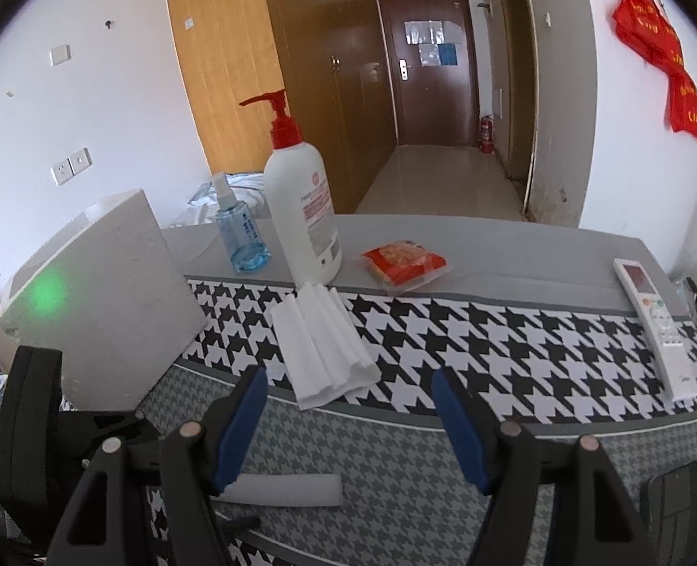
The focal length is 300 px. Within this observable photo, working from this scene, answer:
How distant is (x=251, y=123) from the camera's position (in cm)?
122.2

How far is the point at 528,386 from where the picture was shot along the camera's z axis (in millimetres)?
182

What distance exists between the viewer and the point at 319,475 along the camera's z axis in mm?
154

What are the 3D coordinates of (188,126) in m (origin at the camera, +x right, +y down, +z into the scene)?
(-0.845, -0.839, 1.237)

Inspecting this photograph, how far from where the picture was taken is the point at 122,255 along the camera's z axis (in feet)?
0.624

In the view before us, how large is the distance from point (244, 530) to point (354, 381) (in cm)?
13.1

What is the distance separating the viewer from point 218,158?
4.591ft

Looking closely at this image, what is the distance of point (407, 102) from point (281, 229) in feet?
11.633

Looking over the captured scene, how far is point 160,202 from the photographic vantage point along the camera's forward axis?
1.178 metres

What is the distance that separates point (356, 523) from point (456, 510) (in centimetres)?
6.1

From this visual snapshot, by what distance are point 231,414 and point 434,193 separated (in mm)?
2324

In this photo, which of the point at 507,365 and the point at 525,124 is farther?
the point at 525,124

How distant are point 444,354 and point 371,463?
103mm

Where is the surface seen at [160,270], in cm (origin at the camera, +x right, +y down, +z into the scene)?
(-17.1, -1.3, 22.9)

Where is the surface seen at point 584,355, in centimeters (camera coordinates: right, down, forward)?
(20.1, 6.0, 18.6)

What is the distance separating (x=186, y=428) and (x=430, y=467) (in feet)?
0.493

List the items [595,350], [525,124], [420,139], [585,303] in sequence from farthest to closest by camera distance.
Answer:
[420,139] > [525,124] > [585,303] > [595,350]

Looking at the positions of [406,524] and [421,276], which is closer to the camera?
[406,524]

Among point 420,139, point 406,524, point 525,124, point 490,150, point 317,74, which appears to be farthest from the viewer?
point 420,139

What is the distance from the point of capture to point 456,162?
269.6 centimetres

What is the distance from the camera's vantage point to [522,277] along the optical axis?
0.886ft

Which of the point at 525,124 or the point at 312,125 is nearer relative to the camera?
the point at 312,125

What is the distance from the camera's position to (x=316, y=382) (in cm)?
20.7
